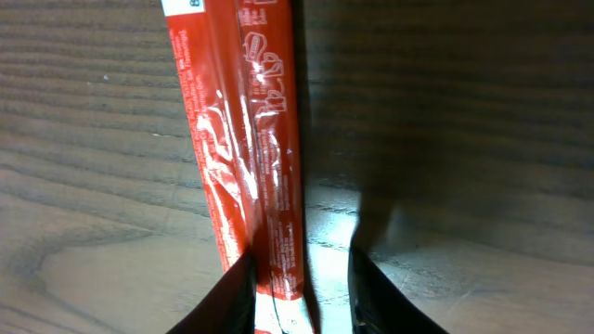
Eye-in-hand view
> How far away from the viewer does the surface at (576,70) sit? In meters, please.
Looks like 0.064 m.
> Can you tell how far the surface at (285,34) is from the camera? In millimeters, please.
Looks like 72 mm.
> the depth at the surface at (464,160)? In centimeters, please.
That's 7.7 cm.
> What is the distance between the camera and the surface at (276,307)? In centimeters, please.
About 10.7 cm from the camera.
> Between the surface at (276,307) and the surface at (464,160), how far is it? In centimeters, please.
They're about 7.8 cm apart.
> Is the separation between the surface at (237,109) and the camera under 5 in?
yep
